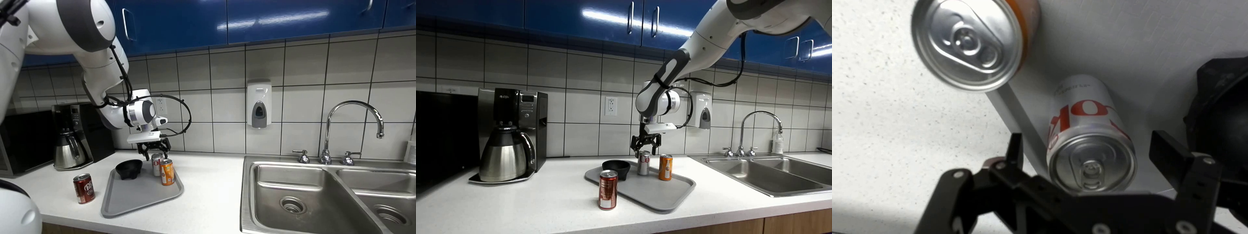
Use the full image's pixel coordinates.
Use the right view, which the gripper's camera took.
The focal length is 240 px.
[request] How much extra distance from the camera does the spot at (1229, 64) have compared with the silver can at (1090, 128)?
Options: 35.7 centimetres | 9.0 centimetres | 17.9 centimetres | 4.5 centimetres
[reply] 4.5 centimetres
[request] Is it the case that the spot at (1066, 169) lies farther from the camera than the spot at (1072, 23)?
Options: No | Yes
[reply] No
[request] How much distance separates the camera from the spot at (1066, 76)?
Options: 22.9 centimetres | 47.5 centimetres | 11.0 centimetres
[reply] 22.9 centimetres
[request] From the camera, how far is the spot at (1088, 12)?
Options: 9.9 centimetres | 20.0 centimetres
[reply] 20.0 centimetres
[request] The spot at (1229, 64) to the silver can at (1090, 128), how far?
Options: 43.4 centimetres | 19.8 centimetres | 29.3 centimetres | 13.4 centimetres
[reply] 13.4 centimetres
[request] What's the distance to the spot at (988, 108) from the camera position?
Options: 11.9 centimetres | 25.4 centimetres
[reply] 25.4 centimetres
